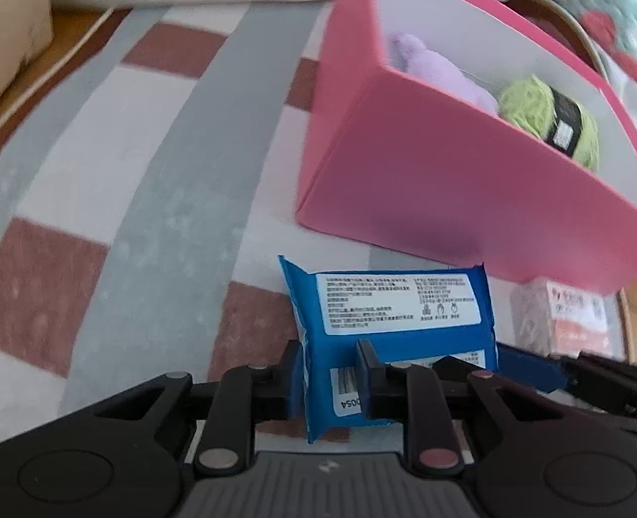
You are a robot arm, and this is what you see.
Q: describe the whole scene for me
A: A black gripper is reaching over a grey, white and brown checked cloth, with a blue packet with white labels at its jaws. Behind it is an open pink box with soft lilac and green items inside, and a small clear pack sits to the right.
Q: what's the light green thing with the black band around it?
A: It looks like a ball of green yarn with a black paper label.
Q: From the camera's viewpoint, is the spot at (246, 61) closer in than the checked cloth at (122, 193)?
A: no
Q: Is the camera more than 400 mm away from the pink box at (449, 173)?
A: no
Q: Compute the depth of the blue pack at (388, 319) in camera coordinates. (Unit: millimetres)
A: 171 mm
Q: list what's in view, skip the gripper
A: pink box, green yarn, lilac item, blue packet, small clear pack, checked cloth
